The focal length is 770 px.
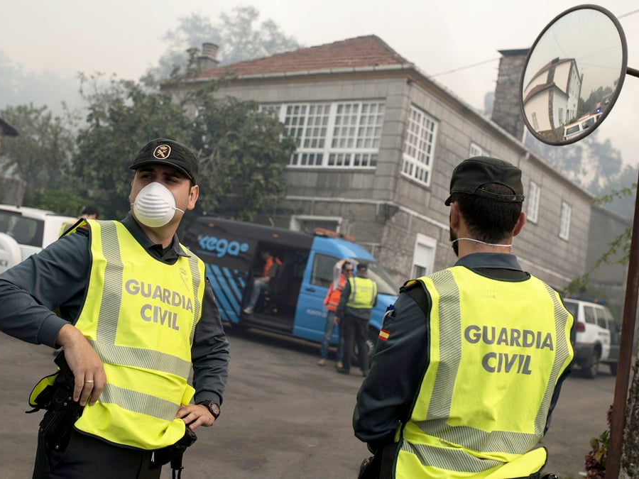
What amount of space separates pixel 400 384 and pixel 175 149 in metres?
1.27

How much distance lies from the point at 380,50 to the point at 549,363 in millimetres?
21105

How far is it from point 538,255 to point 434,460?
26702 millimetres

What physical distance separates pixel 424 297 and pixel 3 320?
131 centimetres

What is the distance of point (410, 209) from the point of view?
67.0 ft

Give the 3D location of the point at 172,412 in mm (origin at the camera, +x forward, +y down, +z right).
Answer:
(2662, 601, -511)

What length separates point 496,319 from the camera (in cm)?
232

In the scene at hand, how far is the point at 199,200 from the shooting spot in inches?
812

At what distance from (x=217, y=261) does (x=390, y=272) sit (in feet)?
19.8

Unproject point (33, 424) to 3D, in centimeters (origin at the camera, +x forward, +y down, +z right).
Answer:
(649, 158, -244)

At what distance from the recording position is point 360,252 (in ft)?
48.2

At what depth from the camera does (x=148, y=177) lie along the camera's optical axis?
2936 mm

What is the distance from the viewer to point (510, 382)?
2329 millimetres

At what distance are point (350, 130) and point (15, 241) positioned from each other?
1142 cm

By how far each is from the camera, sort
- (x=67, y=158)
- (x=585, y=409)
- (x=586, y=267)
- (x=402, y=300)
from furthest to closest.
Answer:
(x=586, y=267) → (x=67, y=158) → (x=585, y=409) → (x=402, y=300)

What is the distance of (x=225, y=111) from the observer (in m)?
21.3

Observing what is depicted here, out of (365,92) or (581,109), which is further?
(365,92)

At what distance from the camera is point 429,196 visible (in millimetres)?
21391

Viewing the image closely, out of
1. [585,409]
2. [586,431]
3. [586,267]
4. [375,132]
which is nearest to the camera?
[586,431]

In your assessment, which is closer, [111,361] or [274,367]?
[111,361]

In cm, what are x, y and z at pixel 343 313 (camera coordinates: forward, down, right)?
(1283, 122, 39)

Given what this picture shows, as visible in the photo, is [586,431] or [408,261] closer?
[586,431]

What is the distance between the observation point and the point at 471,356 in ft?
7.42
